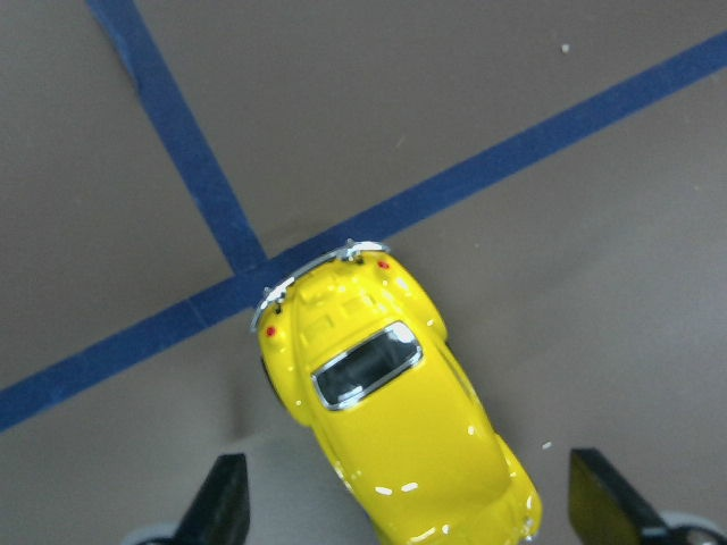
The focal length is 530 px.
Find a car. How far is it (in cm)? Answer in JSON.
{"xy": [359, 362], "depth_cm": 12.3}
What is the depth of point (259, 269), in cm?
14.3
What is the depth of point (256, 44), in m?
0.131
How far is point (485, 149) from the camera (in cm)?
14.8
